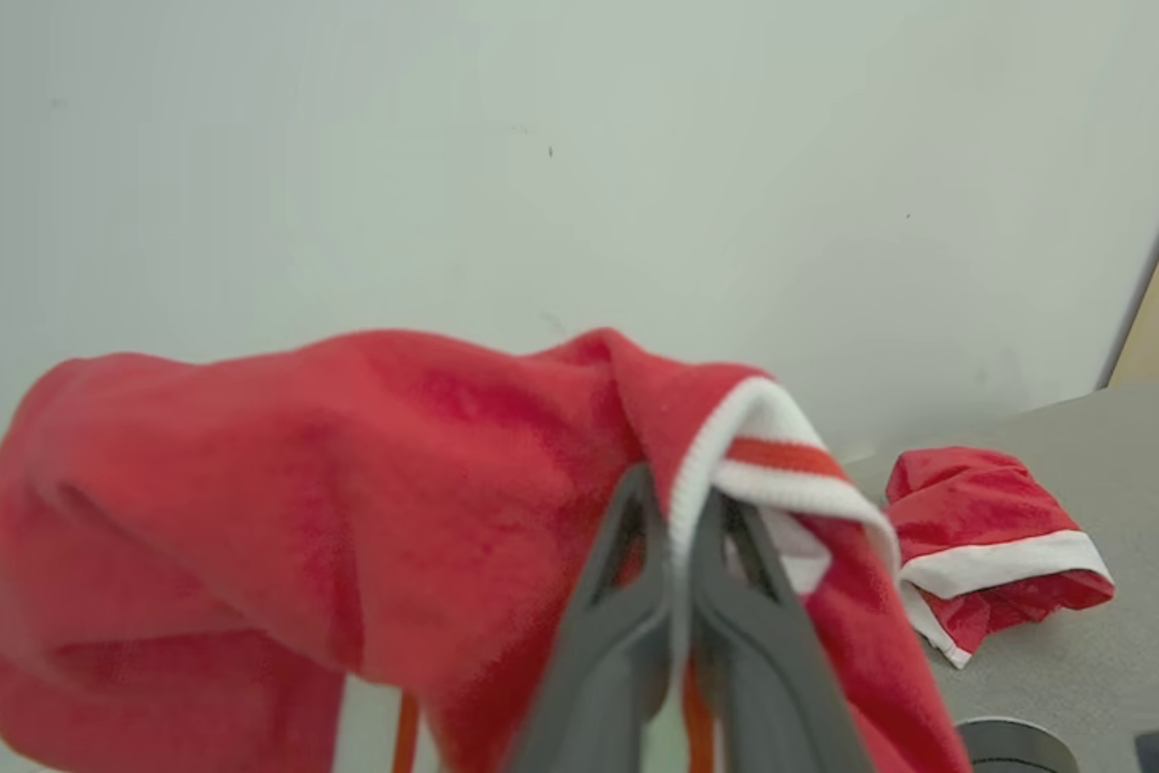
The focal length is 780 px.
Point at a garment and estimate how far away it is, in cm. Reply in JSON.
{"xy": [1005, 563], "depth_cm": 51.8}
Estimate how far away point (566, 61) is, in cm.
67.3
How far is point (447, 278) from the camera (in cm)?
68.8
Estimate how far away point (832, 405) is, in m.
1.13
